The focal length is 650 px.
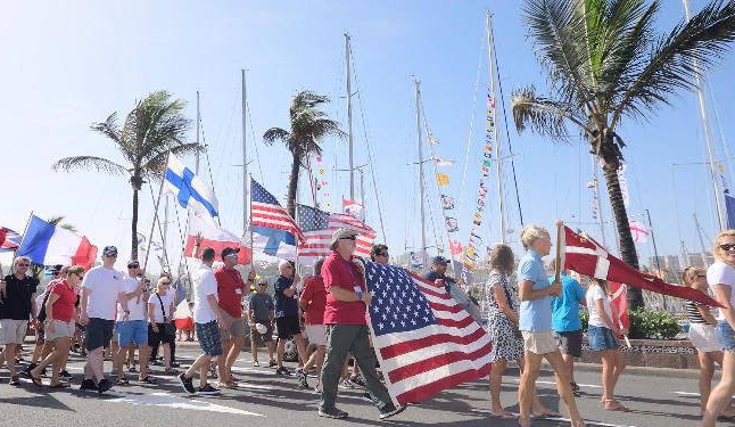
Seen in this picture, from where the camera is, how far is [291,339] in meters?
13.2

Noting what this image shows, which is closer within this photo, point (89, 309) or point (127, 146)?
point (89, 309)

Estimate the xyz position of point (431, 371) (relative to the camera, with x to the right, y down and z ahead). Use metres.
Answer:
(0.70, 1.72, 7.06)

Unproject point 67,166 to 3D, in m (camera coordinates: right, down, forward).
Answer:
(-11.62, -1.81, 24.95)

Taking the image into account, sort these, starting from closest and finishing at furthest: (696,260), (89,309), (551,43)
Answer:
(89,309), (551,43), (696,260)

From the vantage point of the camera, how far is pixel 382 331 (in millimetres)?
6815

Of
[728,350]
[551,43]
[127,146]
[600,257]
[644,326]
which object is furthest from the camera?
[127,146]

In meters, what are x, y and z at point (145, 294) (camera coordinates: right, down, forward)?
(-3.88, 1.41, 11.26)

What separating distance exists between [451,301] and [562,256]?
8.40ft

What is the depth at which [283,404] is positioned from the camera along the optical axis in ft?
25.7

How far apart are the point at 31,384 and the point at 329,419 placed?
5.59m

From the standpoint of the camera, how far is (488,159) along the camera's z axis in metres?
31.7

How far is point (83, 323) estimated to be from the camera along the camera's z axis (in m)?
8.56

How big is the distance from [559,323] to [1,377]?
9038 mm

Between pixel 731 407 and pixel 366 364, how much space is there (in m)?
3.80

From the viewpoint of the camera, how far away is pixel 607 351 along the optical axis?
7383mm

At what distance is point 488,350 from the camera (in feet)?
26.1

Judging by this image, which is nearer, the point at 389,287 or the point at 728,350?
the point at 728,350

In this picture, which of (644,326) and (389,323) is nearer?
(389,323)

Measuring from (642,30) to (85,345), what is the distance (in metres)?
12.1

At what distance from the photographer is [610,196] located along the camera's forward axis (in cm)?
1394

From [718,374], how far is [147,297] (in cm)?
953

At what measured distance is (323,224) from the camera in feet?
59.8
